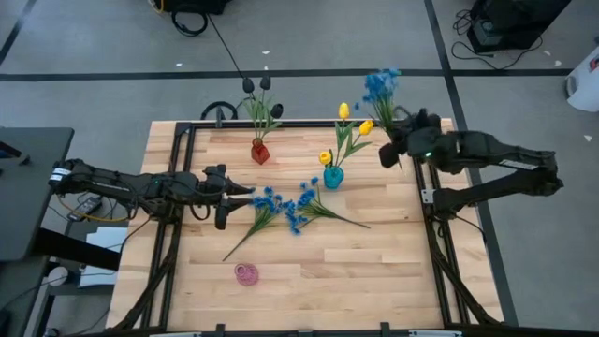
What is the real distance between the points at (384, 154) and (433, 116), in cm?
16.9
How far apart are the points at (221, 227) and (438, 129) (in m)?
0.616
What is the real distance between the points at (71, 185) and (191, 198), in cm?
30.0
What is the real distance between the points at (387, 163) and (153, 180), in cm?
59.1
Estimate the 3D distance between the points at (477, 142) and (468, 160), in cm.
4.4
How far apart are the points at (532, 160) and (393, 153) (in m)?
0.289
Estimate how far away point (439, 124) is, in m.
0.761
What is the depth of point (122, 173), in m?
0.753
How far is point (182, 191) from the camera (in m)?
0.694
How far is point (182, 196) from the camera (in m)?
0.712
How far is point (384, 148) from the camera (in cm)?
72.9
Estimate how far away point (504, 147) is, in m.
0.642
